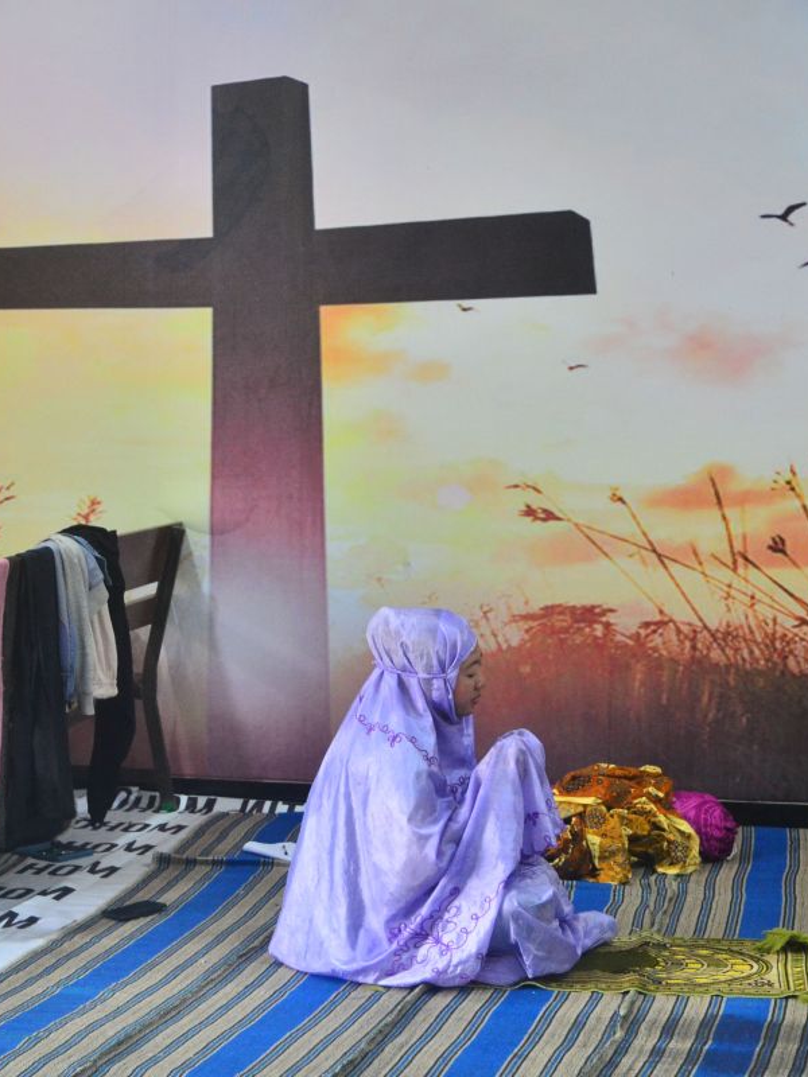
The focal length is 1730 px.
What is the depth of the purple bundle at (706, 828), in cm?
460.2
